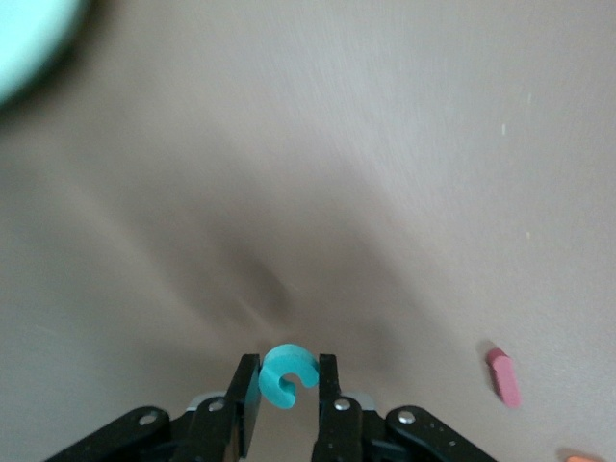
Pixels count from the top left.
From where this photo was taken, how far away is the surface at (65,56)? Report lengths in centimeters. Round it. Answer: 17 centimeters
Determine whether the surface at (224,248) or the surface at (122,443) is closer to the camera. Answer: the surface at (122,443)
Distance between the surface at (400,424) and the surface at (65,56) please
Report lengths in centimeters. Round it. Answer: 20 centimeters
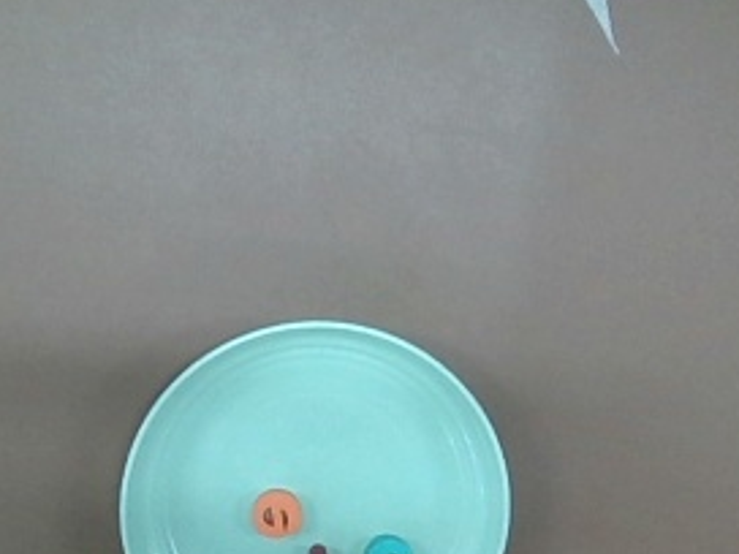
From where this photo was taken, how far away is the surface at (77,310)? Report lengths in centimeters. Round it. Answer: 53 centimeters
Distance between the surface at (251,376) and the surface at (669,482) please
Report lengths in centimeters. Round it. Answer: 24 centimeters
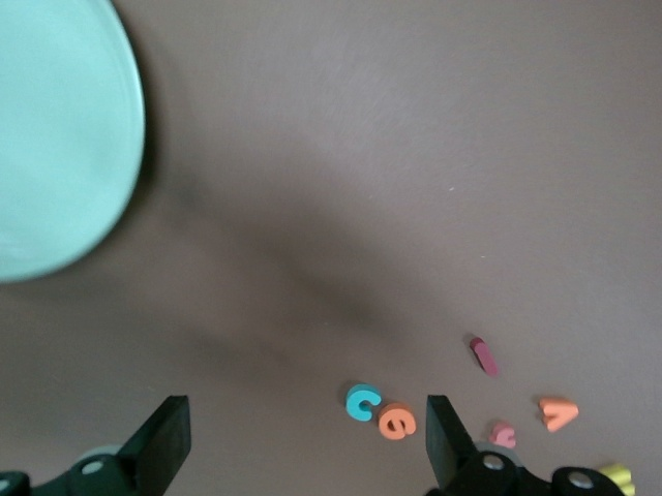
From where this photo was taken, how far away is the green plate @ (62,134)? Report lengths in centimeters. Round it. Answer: 23 centimeters
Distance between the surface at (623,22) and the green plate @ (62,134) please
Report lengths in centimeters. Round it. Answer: 33 centimeters
